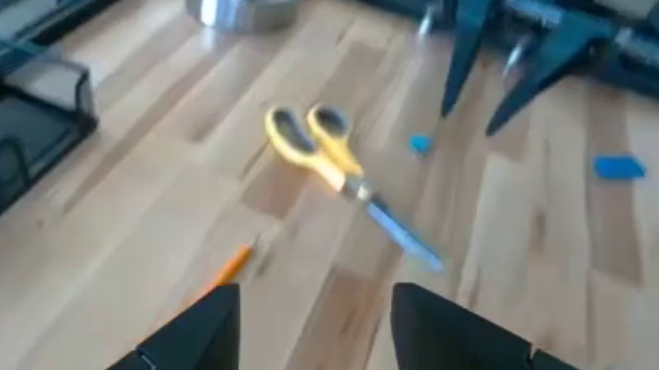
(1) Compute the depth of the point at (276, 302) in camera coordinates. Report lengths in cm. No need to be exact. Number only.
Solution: 33
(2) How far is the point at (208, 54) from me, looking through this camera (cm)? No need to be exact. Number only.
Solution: 52
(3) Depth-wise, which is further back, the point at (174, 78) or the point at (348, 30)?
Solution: point at (348, 30)
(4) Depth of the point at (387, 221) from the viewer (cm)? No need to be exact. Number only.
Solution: 40
